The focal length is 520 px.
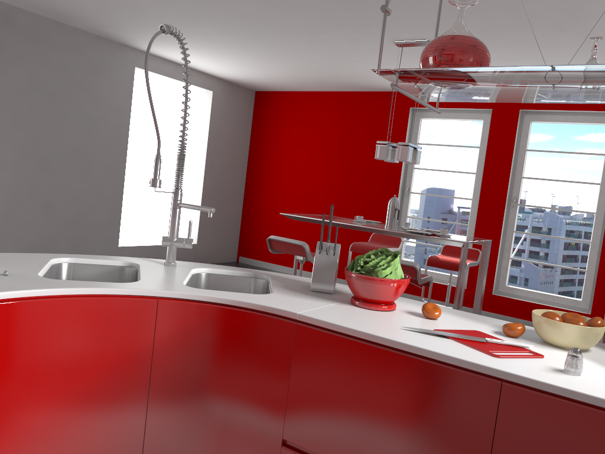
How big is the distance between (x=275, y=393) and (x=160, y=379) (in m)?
0.38

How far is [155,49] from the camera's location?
5.95 m

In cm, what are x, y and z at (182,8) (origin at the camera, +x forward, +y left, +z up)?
(433, 99, 180)

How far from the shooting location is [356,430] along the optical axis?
1475mm

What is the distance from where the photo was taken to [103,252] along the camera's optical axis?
19.8 feet

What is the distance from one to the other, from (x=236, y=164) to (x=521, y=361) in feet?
22.0

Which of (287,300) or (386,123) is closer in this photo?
(287,300)

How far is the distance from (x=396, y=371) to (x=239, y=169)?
262 inches

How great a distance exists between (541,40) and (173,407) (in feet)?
12.6

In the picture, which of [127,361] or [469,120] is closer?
[127,361]

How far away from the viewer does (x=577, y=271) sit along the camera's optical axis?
5643 mm

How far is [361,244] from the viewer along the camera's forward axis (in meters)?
5.51

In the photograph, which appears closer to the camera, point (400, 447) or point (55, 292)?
point (400, 447)

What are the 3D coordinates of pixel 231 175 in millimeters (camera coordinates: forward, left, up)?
(7689, 1045, 759)

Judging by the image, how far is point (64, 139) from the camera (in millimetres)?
5451

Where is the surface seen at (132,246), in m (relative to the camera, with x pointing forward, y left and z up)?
(6.38, 2.07, -0.24)

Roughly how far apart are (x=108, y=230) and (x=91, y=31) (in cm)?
216

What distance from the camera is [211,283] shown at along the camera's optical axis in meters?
2.17

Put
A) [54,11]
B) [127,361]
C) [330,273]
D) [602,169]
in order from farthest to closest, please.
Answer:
[602,169]
[54,11]
[330,273]
[127,361]

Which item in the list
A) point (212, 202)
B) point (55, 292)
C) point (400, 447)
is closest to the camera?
point (400, 447)

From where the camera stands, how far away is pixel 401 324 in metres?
1.60

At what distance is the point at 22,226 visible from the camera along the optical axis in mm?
5210

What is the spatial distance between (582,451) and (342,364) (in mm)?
618
